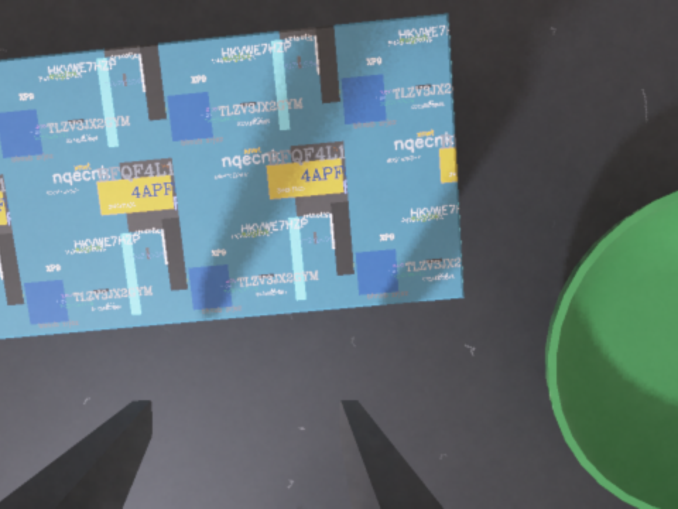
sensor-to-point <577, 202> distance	23.5 cm.
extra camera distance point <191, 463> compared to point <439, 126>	8.7 cm.
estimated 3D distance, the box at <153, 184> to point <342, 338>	11.9 cm.
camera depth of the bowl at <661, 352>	24.2 cm.
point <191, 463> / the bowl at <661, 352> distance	21.9 cm.
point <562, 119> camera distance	23.0 cm.
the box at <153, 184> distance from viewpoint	15.0 cm.
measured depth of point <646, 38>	22.7 cm.
